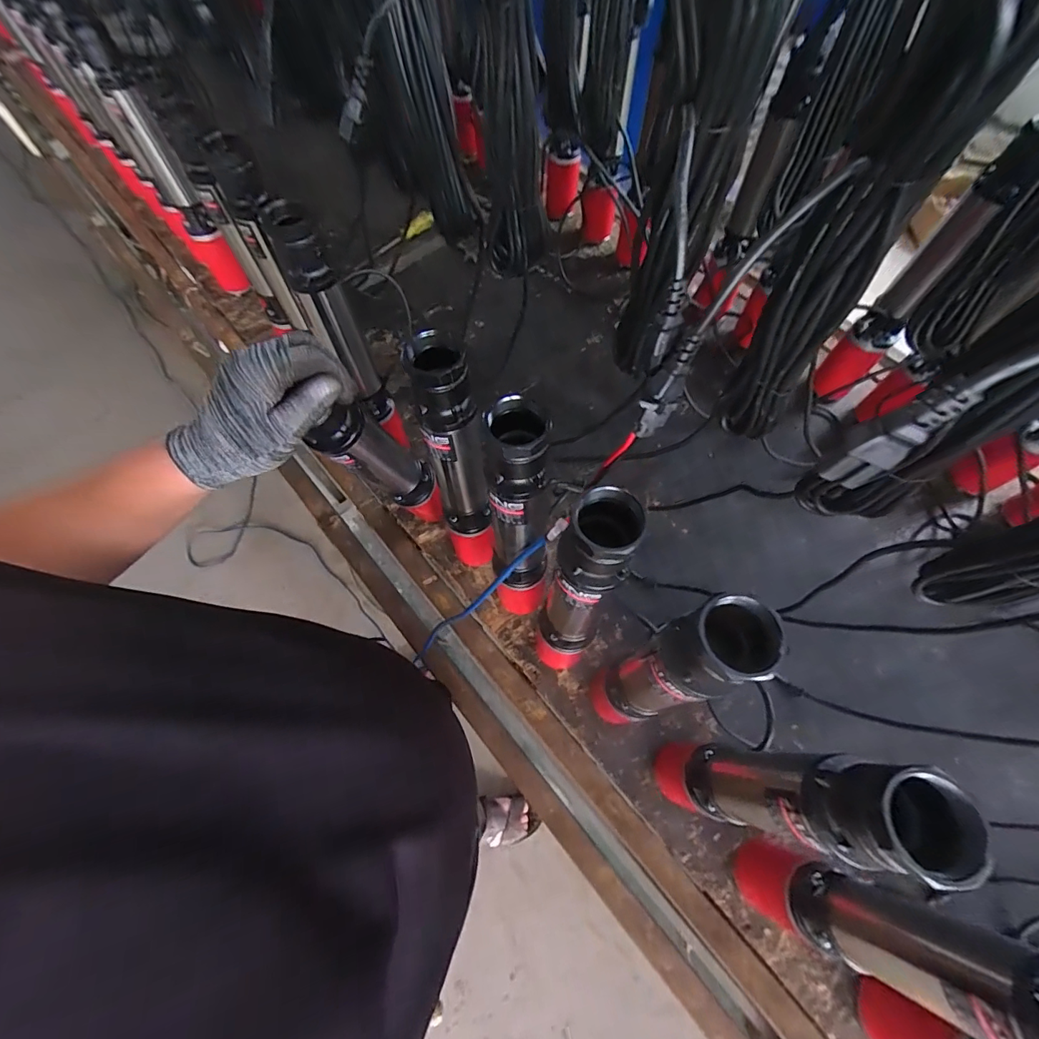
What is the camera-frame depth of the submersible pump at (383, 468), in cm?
56.4
